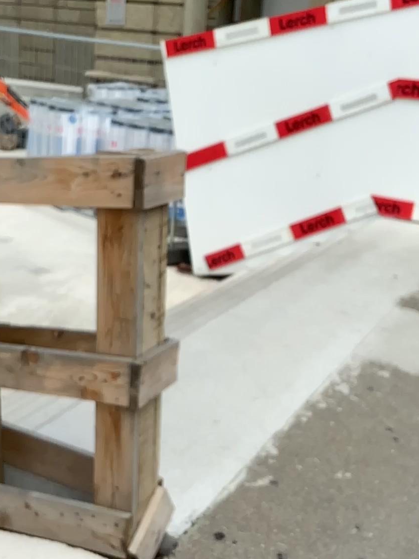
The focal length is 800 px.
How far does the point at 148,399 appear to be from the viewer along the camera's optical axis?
6.91ft

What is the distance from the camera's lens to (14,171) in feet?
6.62

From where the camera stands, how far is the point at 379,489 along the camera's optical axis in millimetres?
2653

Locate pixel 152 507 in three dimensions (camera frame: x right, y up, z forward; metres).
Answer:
(-0.16, -0.63, 2.23)

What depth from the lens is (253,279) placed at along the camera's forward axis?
461 centimetres

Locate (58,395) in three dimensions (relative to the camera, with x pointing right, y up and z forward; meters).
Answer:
(-0.42, -0.32, 2.23)

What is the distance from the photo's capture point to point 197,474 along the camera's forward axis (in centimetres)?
263

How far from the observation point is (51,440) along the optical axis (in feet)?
8.04

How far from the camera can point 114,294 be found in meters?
2.04

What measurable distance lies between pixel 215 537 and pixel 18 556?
56 centimetres

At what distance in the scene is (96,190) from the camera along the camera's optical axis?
1.93 meters

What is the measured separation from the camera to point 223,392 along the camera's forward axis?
127 inches

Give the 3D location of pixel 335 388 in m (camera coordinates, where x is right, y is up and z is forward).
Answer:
(0.52, -0.45, 3.37)
